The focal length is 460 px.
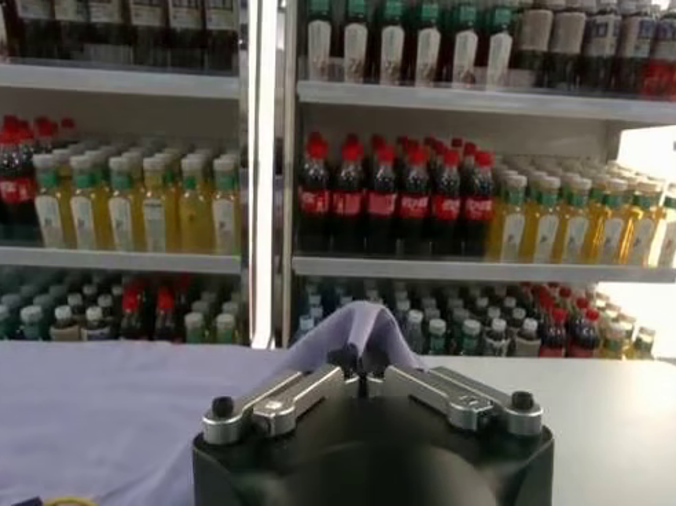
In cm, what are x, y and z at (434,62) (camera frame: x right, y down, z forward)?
(19.4, -38.4, 91.8)

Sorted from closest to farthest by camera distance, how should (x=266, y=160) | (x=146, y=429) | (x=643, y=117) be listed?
1. (x=146, y=429)
2. (x=266, y=160)
3. (x=643, y=117)

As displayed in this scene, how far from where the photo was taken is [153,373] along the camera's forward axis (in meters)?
0.41

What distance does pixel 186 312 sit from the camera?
3.470ft

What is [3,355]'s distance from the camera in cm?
42.6

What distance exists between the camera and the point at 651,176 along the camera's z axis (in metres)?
1.05

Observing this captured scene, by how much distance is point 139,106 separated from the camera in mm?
1221

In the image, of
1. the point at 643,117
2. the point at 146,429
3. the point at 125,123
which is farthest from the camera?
the point at 125,123

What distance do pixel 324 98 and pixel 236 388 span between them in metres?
0.65

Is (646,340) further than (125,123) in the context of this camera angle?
No

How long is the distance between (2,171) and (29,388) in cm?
73.5

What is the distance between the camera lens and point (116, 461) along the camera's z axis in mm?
310

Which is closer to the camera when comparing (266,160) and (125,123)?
(266,160)

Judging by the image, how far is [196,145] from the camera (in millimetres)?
1152

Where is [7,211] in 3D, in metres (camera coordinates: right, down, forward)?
(-0.685, -0.087, 0.954)

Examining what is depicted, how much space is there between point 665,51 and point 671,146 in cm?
27.6

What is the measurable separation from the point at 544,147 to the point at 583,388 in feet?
3.37

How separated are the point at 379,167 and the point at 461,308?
1.341 ft

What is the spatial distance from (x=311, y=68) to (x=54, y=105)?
2.486 feet

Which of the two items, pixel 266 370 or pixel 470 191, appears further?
pixel 470 191

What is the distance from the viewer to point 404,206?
0.96 m

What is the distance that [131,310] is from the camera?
1.00 metres

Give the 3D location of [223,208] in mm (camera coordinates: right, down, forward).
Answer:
(-236, -92, 949)
